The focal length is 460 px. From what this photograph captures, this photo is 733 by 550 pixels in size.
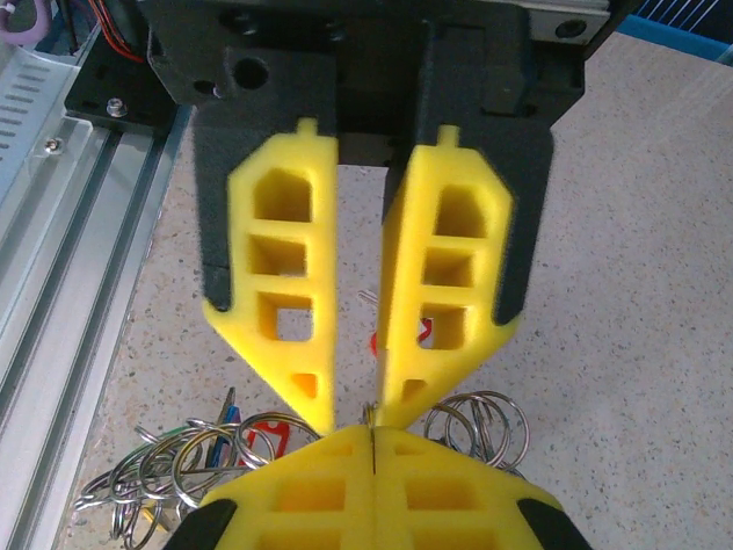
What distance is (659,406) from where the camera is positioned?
0.335m

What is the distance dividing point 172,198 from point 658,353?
0.389 m

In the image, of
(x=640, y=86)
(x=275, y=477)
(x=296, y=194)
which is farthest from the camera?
(x=640, y=86)

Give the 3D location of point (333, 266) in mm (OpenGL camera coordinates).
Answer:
(-6, 2, -88)

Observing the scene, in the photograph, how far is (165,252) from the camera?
295 millimetres

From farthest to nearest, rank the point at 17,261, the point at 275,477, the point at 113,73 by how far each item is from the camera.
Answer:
the point at 113,73 > the point at 17,261 > the point at 275,477

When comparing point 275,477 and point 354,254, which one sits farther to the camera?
point 354,254

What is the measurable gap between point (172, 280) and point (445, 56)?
25.1cm

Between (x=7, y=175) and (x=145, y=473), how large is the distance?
8.71 inches

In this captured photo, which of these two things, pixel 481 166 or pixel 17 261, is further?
pixel 17 261

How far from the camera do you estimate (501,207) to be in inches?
3.43

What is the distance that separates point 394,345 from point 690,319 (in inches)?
15.84

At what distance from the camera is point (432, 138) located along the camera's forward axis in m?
0.084

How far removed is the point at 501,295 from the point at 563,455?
0.847ft

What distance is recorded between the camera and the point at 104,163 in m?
0.316

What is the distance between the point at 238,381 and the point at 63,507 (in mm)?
101

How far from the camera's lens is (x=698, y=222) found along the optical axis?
1.486 feet

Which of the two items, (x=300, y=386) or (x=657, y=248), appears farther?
(x=657, y=248)

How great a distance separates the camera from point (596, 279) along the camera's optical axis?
0.380 m

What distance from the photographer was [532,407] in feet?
1.012

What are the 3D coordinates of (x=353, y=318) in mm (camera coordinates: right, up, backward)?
(-9, -29, -306)

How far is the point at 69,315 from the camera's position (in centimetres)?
26.2

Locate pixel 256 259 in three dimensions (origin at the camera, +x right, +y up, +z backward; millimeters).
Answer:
(-22, 3, -90)
